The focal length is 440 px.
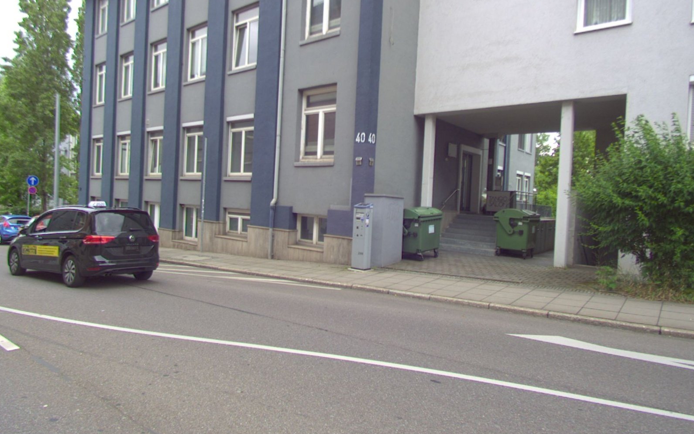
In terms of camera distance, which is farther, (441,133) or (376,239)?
(441,133)

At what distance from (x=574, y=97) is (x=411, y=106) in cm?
448

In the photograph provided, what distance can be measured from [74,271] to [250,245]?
21.4ft

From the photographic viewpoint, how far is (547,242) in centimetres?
1587

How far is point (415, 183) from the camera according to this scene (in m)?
14.2

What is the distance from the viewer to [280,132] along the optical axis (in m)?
13.9

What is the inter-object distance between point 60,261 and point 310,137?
901cm

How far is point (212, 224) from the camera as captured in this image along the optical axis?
1586 centimetres

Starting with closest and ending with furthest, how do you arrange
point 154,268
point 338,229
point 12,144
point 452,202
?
point 154,268 < point 338,229 < point 452,202 < point 12,144

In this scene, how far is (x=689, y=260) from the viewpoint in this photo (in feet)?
26.2

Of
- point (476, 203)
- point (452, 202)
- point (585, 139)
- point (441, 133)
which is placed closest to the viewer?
point (441, 133)

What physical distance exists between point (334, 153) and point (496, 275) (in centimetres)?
613

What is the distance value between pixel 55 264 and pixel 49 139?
27.1 m

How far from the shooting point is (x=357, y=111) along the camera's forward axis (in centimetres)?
1192

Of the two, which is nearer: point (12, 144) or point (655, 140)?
point (655, 140)

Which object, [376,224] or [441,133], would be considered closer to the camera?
[376,224]

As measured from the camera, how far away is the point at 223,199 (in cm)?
1588

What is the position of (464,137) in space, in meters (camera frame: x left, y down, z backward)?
(-4.56, -3.03, -17.28)

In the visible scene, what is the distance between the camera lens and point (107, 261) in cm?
781

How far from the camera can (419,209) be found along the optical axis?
12.4m

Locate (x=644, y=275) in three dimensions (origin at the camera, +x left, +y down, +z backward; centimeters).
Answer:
(-661, 126, -1030)

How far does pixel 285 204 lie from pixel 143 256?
19.9 ft

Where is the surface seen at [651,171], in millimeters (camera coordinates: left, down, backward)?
(-5337, -792, -8074)
